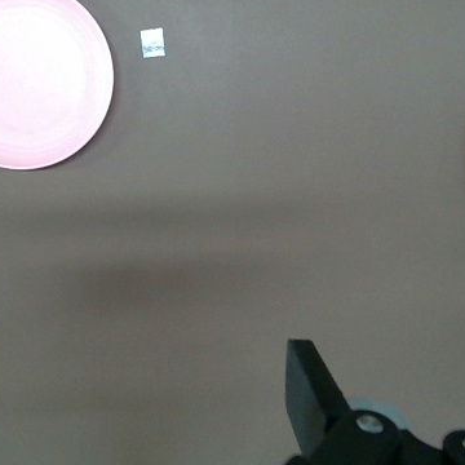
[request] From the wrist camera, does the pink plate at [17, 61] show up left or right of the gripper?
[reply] Left.
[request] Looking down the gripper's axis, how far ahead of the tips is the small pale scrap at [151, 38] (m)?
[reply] 0.399 m.
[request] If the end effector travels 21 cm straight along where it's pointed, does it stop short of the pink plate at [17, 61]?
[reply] Yes.
